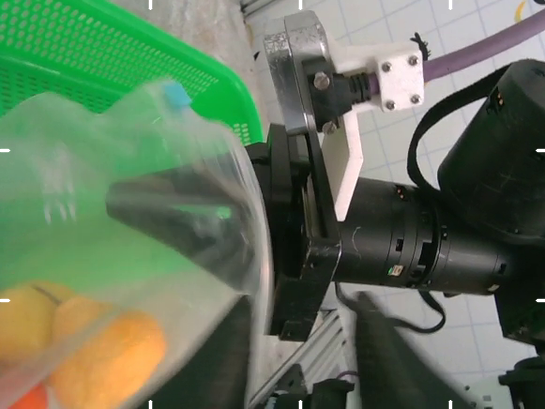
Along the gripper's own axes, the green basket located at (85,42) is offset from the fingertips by 219 mm left, 32 mm up and 324 mm forward.
